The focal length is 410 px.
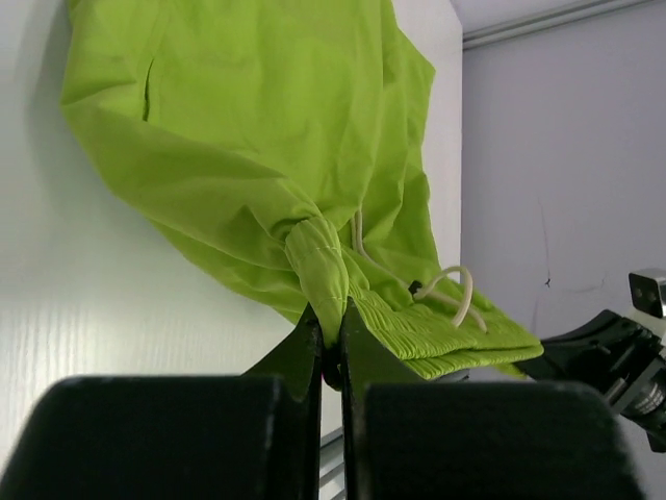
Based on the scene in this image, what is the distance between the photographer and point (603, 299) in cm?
75.6

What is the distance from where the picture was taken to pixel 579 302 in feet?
2.548

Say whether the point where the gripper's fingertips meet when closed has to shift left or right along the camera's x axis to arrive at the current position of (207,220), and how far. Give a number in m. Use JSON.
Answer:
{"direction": "left", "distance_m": 0.052}

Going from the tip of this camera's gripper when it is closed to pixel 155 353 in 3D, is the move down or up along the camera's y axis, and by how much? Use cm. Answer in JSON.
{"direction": "down", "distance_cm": 4.3}

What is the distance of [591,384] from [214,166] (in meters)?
0.388

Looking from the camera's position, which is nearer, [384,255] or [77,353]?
[77,353]

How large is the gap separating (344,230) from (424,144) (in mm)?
346

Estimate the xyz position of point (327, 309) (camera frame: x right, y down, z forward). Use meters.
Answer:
(-0.003, 0.017, 0.121)

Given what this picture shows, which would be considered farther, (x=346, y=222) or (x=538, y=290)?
(x=538, y=290)

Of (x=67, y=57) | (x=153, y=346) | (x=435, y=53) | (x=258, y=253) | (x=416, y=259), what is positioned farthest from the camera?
(x=435, y=53)

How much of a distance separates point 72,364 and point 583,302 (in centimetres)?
83.2

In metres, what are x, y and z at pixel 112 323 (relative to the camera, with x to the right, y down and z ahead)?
(-0.124, 0.039, 0.224)

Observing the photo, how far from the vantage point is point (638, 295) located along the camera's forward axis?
0.405 m

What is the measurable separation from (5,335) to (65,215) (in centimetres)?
6.2

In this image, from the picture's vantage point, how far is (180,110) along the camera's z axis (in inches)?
9.67

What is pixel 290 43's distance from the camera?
0.320 meters

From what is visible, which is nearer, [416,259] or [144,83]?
[144,83]

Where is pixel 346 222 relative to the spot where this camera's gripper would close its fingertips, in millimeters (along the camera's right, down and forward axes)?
(10, -45, 206)

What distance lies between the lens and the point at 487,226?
0.878 m

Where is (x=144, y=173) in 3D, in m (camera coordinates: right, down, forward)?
(-0.089, -0.037, 0.186)

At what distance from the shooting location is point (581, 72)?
2.651 ft

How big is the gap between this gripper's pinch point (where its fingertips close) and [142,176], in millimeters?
109

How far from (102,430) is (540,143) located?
0.949 m

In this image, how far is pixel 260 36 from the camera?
29.7cm

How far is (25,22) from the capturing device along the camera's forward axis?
0.189 m

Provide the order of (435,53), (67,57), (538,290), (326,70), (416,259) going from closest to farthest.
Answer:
(67,57), (326,70), (416,259), (435,53), (538,290)

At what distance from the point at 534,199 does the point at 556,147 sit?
11.2 centimetres
